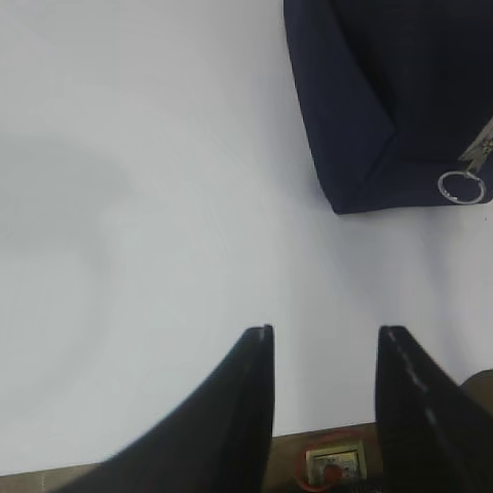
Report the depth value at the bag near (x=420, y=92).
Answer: Approx. 0.269 meters
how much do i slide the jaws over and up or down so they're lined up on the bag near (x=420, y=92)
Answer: Right 0.051 meters; up 0.044 meters
